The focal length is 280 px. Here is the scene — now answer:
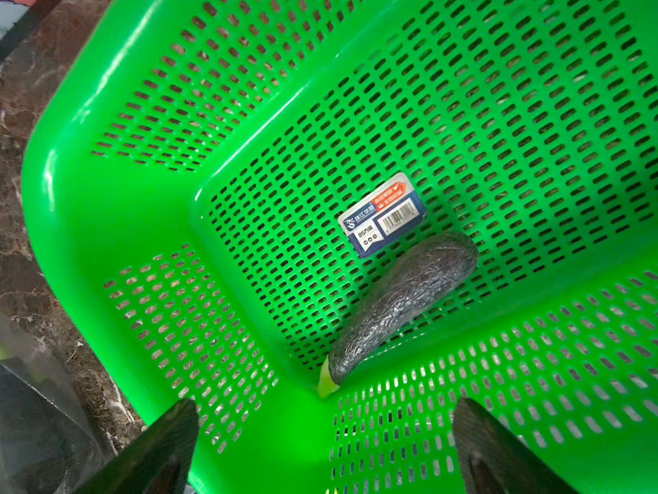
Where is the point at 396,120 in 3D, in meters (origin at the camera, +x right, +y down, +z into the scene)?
(0.044, -0.077, 0.183)

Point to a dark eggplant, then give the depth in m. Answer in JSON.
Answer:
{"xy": [402, 298], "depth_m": 0.175}

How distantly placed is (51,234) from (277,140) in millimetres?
145

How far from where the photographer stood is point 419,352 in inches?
8.31

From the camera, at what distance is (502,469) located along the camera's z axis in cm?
6.9

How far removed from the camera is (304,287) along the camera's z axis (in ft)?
0.735

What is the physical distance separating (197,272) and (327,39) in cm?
17.7

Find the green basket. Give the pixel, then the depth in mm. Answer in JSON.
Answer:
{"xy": [73, 215], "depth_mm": 156}

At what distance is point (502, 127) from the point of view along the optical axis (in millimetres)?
172

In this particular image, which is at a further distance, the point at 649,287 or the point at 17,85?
the point at 17,85

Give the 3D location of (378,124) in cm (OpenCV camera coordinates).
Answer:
(3.2, -7.5, 18.6)

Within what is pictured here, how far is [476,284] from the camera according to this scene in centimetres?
19.6

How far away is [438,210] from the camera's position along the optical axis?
191 millimetres

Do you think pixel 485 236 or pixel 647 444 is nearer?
pixel 647 444

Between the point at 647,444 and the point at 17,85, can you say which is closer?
the point at 647,444

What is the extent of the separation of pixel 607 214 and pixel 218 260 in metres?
0.270

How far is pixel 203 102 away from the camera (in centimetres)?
15.9

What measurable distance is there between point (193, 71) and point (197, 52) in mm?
10

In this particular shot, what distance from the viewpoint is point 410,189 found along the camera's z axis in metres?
0.190
